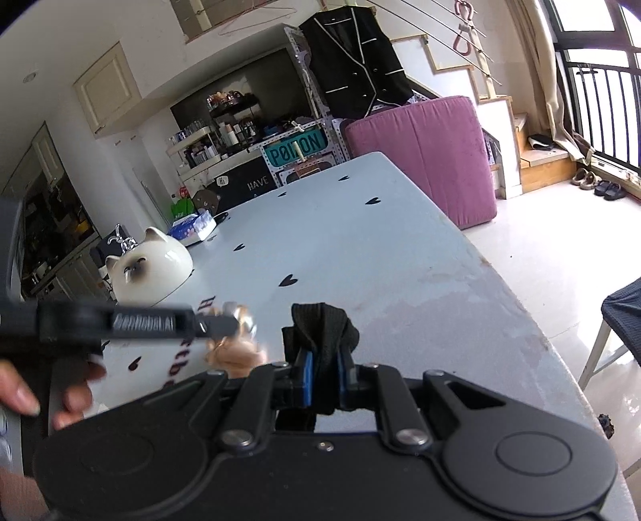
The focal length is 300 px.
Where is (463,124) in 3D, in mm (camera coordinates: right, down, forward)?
(729, -819, 1311)

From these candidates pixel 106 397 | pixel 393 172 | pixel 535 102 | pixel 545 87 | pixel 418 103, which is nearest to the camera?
pixel 106 397

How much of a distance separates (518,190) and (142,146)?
2865mm

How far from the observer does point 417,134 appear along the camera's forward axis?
1.364m

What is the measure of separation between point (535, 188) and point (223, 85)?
92.13 inches

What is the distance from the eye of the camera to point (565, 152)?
59.95 inches

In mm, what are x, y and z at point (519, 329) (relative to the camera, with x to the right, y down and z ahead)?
(142, 38, 185)

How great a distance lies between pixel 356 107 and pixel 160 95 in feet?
4.141

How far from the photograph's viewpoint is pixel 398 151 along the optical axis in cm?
141.7

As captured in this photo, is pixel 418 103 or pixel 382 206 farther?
pixel 418 103

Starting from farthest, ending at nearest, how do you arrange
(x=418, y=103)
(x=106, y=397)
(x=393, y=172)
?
(x=418, y=103), (x=393, y=172), (x=106, y=397)

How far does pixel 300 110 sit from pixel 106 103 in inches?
53.34

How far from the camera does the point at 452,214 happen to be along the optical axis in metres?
1.573

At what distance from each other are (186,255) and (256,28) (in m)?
1.447

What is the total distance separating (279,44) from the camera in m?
1.539

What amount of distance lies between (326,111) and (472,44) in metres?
1.026

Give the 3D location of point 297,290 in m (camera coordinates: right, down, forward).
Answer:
(-0.034, 0.014, 0.343)

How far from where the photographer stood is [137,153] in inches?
72.74

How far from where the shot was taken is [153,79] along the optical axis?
124.9 cm

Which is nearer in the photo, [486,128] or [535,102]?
[486,128]

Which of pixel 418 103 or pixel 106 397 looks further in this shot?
pixel 418 103

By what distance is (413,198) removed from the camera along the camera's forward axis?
429mm

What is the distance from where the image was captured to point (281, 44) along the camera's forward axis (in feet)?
5.041
